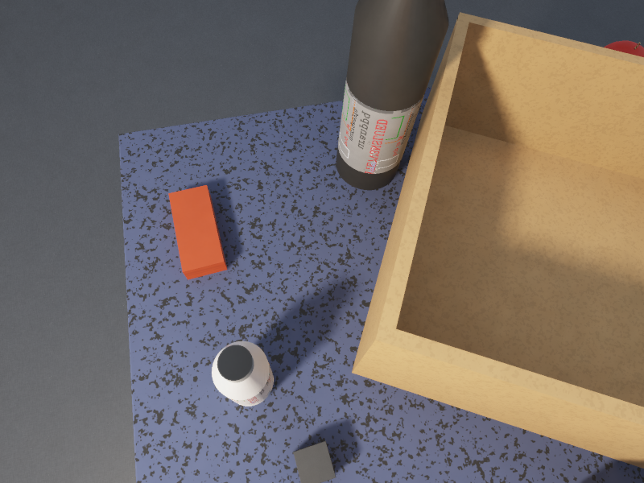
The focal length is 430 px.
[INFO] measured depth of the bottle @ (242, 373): 14.2 inches
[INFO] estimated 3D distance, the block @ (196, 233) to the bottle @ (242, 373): 8.6 inches
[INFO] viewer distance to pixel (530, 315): 20.4 inches
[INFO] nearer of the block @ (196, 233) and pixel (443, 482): pixel (443, 482)
